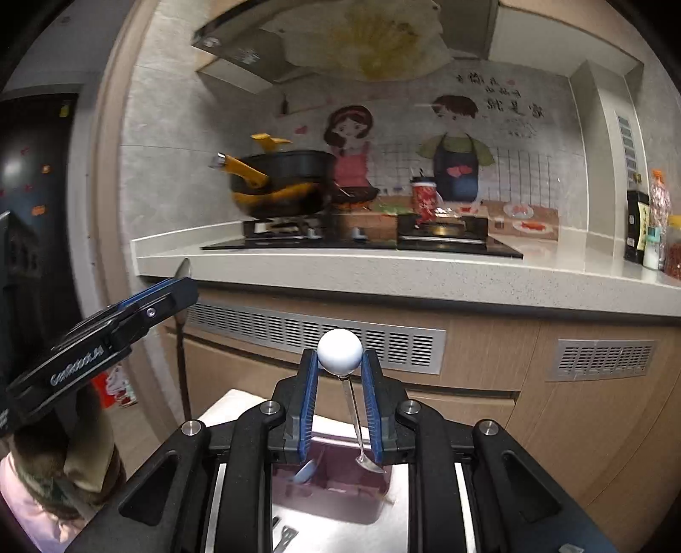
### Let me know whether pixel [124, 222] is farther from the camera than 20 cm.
Yes.

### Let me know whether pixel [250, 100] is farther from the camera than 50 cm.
Yes.

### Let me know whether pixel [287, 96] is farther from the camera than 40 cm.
Yes.

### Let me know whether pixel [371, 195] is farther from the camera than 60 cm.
Yes.

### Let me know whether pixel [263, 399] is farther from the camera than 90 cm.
No.

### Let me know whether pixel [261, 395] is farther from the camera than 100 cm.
No.

